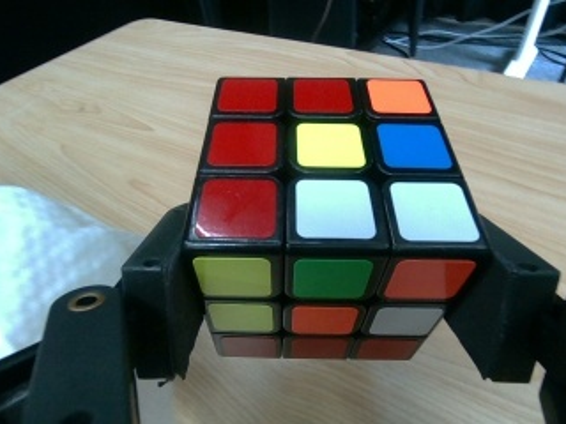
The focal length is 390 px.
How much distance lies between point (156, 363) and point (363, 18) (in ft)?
5.50

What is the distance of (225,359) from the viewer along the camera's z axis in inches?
6.77

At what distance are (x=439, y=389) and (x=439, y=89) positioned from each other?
0.806ft

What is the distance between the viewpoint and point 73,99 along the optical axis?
0.37 meters

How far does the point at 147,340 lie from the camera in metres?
0.06

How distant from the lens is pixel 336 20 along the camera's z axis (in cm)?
136.2

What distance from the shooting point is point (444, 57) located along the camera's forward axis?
162.3 cm

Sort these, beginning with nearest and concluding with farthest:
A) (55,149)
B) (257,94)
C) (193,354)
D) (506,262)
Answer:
(506,262) < (257,94) < (193,354) < (55,149)

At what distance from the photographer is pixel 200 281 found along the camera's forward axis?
0.07 metres

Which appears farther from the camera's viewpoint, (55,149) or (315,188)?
(55,149)

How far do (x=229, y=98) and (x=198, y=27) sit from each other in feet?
1.48

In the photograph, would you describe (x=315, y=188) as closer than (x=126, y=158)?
Yes

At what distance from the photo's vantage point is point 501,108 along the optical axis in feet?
0.94

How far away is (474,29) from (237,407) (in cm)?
198.9

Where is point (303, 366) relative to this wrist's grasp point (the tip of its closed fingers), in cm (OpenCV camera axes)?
(0.1, 6.1, 5.4)

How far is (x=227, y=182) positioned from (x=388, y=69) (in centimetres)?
32.2

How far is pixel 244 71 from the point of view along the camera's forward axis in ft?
1.23

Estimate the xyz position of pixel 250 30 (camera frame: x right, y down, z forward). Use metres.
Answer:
(-0.118, -0.652, 1.375)

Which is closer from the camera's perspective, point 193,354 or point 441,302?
point 441,302

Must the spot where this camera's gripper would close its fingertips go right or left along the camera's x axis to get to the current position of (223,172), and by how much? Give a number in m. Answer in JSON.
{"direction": "left", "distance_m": 0.019}

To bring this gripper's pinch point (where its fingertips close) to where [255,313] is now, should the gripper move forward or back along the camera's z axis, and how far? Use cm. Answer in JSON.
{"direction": "back", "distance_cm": 3.5}

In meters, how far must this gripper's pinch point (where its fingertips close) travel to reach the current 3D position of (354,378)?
0.08

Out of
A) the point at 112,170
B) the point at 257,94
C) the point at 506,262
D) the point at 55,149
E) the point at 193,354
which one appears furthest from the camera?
the point at 55,149

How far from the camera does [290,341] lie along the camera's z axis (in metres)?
0.09

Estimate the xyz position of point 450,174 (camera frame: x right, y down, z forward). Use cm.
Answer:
(3.1, -0.7, 7.1)

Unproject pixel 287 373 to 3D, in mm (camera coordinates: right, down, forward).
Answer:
(2, 70, 165)

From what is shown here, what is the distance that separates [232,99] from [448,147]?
0.05 metres
